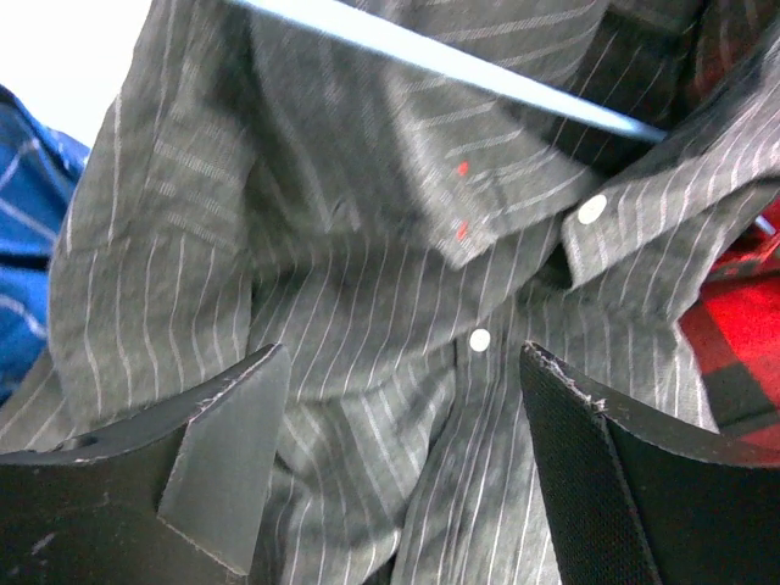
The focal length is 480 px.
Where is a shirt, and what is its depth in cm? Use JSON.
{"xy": [237, 161], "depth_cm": 17.3}
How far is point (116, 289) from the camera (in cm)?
17.6
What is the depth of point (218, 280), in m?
0.21
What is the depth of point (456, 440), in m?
0.25
